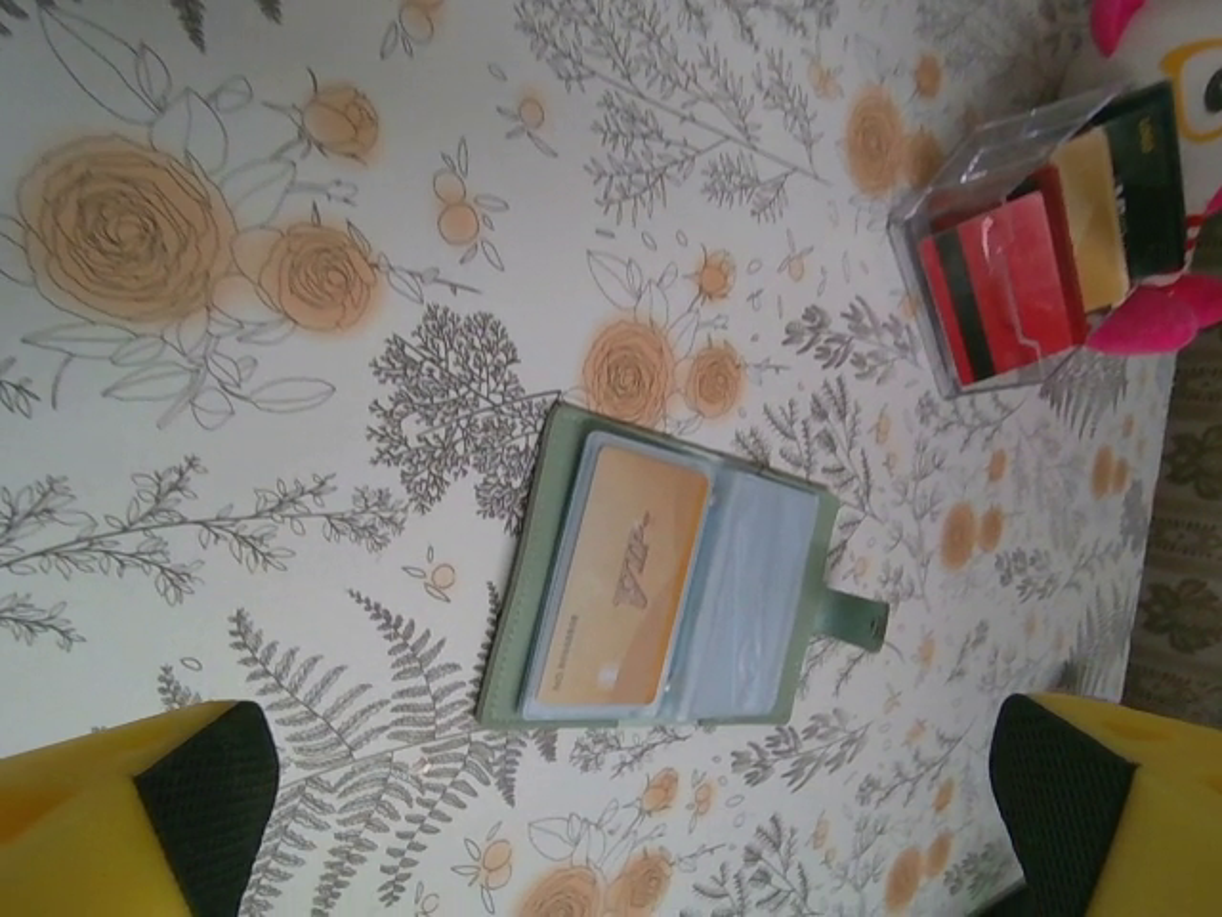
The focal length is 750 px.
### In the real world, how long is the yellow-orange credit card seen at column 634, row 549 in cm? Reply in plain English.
Physically, the yellow-orange credit card seen at column 634, row 549 is about 8.8 cm in length.

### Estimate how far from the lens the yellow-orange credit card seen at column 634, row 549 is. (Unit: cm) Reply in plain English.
From the lens, the yellow-orange credit card seen at column 634, row 549 is about 25.6 cm away.

